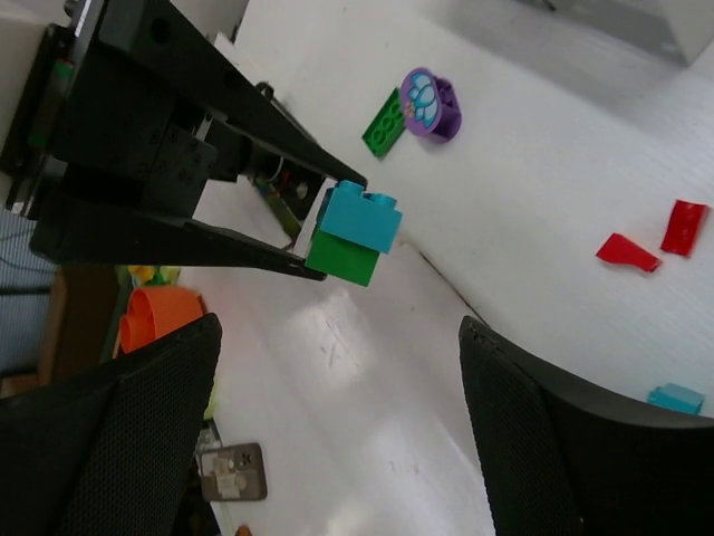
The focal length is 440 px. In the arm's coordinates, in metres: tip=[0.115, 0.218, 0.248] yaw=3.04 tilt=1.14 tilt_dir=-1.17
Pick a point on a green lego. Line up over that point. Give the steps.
Green lego: at (333, 256)
Spot straight below the gripper: (588, 307)
Error right in the picture: about -0.044 m
Error up in the picture: about 0.028 m
Picture right, in the arm's axes = (cos(yaw), sin(yaw)) = (cos(3.04), sin(3.04)) = (-0.995, 0.101)
Picture up, in the arm's axes = (-sin(yaw), cos(yaw)) = (-0.101, -0.995)
Move = error right * picture right + error up * picture up = -0.044 * (-0.995, 0.101) + 0.028 * (-0.101, -0.995) = (0.041, -0.032) m
Target = tip + move = (0.115, 0.218) + (0.041, -0.032) = (0.156, 0.186) m
Distance to move = sqrt(0.041^2 + (-0.032)^2) = 0.052 m
Lined up already (within 0.02 m)? 0.052 >= 0.02, so no
